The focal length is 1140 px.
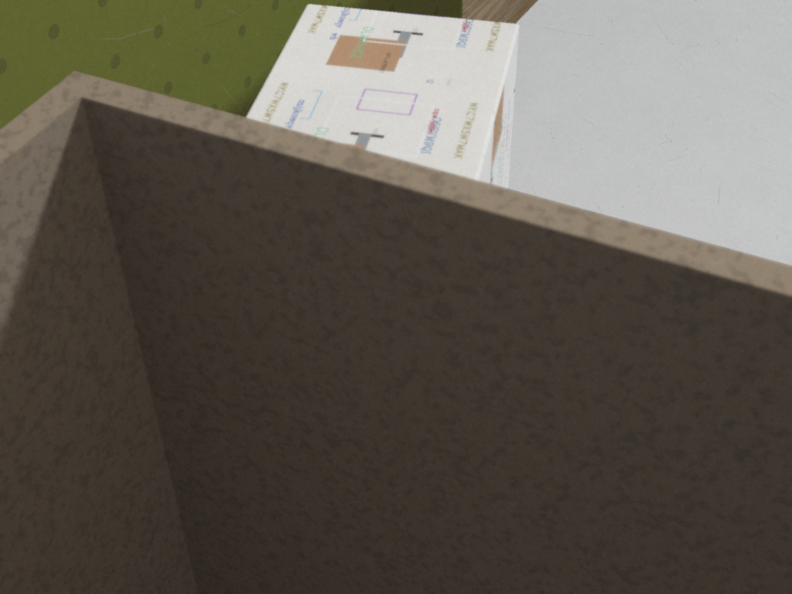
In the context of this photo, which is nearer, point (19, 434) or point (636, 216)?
point (19, 434)

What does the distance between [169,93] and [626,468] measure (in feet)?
2.34

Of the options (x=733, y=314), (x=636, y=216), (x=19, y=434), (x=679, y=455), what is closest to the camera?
(x=733, y=314)

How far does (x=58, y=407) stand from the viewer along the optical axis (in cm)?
27.1

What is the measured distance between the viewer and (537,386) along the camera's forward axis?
0.24 metres

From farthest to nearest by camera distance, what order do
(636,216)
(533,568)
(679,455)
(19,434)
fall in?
(636,216), (533,568), (19,434), (679,455)

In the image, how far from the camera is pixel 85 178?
10.02 inches

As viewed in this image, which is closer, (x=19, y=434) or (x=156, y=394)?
(x=19, y=434)

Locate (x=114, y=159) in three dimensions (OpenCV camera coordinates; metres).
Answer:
(-0.062, -0.030, 0.253)

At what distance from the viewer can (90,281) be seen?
26.8cm

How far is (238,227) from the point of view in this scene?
249 mm

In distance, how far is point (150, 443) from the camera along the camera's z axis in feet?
1.04

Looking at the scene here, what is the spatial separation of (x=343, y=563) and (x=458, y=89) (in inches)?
5.31

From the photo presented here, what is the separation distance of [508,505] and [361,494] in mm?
43

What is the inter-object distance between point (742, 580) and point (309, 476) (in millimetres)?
112

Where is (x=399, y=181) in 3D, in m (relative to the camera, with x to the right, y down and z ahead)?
(0.001, -0.022, 0.222)

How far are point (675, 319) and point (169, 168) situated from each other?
11.1 cm

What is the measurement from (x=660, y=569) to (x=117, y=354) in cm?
14.2

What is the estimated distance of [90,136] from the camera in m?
0.25

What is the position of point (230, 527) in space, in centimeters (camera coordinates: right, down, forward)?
(-4.9, 6.8, 33.7)

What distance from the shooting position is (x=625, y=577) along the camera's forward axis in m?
0.27

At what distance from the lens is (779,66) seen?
0.66 meters
